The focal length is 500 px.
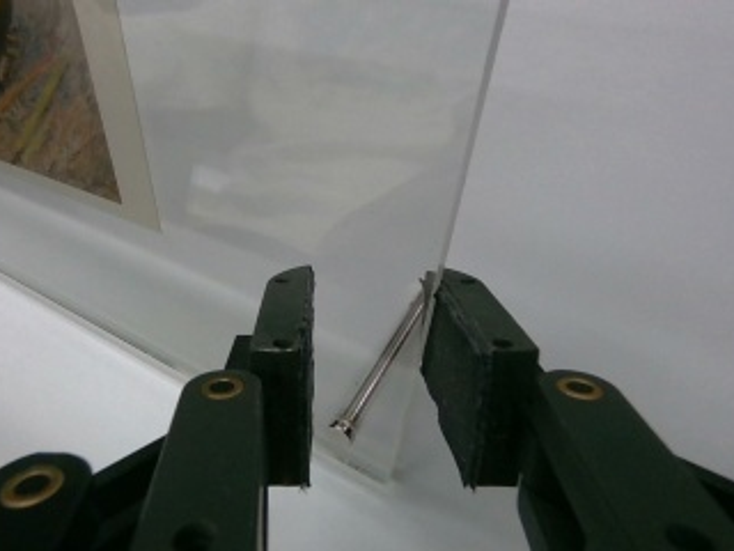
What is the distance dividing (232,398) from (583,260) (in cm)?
14.9

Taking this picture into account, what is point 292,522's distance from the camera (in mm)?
133

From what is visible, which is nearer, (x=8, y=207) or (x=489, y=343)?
(x=489, y=343)

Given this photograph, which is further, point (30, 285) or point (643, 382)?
point (30, 285)

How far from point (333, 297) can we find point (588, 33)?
0.202 meters

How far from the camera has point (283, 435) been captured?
78mm

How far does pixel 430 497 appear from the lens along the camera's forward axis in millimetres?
135

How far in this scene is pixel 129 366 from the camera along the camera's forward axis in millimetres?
162

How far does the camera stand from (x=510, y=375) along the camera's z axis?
77 mm

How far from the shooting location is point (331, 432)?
0.152 metres

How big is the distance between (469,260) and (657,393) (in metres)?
0.070

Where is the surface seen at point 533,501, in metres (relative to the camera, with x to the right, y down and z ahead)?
(0.023, 0.032, 0.072)

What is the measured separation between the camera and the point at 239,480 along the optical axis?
0.053 m

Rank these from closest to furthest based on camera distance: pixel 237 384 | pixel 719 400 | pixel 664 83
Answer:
pixel 237 384, pixel 719 400, pixel 664 83

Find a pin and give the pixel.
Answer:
(381,373)

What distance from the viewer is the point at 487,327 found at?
83 millimetres

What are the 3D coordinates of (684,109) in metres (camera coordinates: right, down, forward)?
(0.137, -0.072, 0.227)
